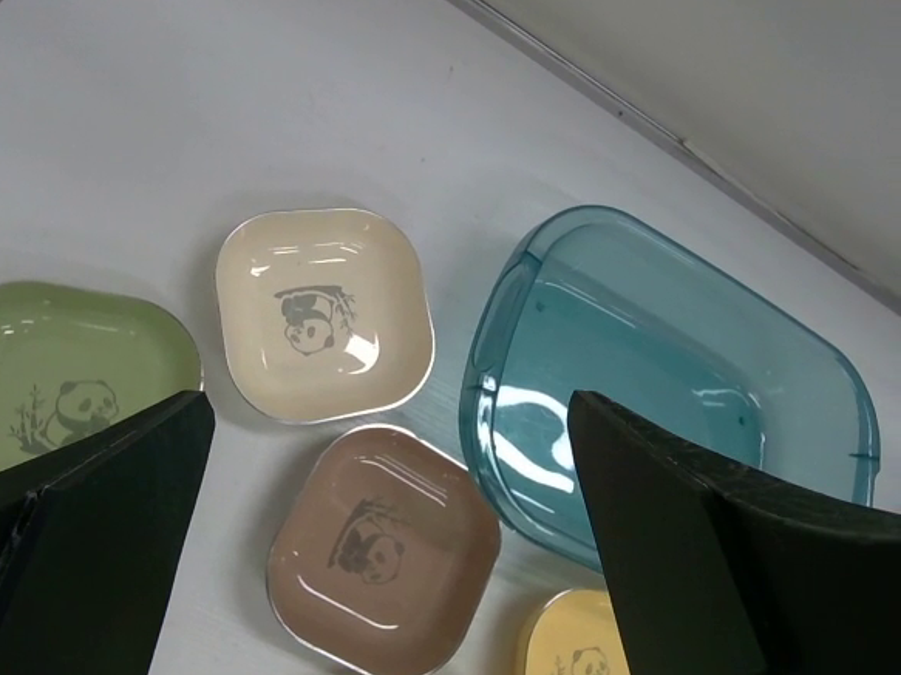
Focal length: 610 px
> Robot, how far are your fingertips from the yellow plate at [572, 660]? Report lengths in millimetres.
402
> Is the cream plate at [325, 317] within a radius of 200mm around the gripper fingertips? Reply YES or NO.
NO.
> Tell me the distance from the viewpoint to the brown plate at [384, 553]. Report lengths in millimetres.
418
> Do you need to move left to be aligned with the brown plate at [384, 553]? Reply YES or NO.
YES.
